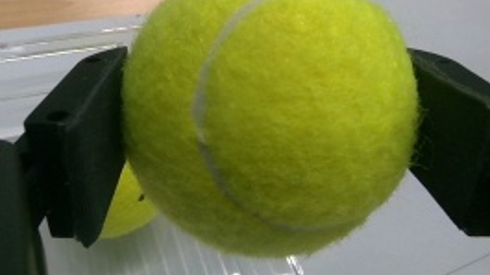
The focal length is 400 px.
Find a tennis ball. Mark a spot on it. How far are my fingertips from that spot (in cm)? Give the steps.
Where the fingertips would meet: pixel (254, 93), depth ≈ 10.8 cm
Tennis ball: pixel (270, 83), depth ≈ 7.9 cm
Forward = object depth − fingertip depth = 7.9 − 10.8 = -2.9 cm
Right of the fingertips ≈ 0.2 cm
Down from the fingertips ≈ -0.1 cm
Distance = √(forward² + right² + down²) = √((-2.9)² + 0.2² + (-0.1)²) = 2.9 cm
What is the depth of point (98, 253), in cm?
22.5
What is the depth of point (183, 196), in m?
0.09
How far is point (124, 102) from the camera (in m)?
0.10
